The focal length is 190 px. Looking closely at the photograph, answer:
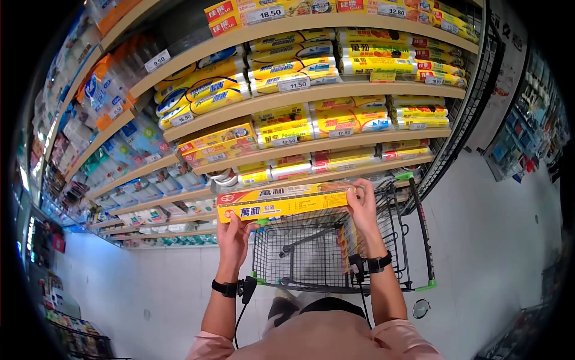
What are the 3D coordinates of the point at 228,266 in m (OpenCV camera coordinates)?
(-0.146, 0.171, 0.360)

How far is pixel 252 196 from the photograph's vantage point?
38.5cm

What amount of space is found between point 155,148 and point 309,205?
2.187ft

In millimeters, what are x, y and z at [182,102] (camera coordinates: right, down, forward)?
(-376, -287, 483)

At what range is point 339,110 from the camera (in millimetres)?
632

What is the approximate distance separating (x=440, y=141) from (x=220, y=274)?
3.690 ft

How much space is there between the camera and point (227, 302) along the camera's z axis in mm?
345

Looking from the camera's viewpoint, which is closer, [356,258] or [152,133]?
[356,258]

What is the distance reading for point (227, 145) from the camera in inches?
25.50

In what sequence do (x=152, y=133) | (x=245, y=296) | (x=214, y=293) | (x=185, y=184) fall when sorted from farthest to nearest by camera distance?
(x=185, y=184), (x=152, y=133), (x=245, y=296), (x=214, y=293)

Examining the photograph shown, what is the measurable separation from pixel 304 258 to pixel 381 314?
79.8 centimetres

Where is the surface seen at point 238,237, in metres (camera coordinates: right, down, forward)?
(-0.135, 0.116, 0.419)

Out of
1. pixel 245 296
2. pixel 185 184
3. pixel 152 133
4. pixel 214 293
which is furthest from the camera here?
pixel 185 184

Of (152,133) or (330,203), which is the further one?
(152,133)

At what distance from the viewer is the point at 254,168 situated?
0.86 metres

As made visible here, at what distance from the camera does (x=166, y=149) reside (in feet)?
2.00

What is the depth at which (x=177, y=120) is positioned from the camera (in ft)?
1.67

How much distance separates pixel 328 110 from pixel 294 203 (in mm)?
415

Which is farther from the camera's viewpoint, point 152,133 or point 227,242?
point 152,133

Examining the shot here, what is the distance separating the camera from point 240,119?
2.016 feet

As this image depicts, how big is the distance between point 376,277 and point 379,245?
7.6cm

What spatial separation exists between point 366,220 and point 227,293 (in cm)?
35.5

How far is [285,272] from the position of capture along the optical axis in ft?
3.48
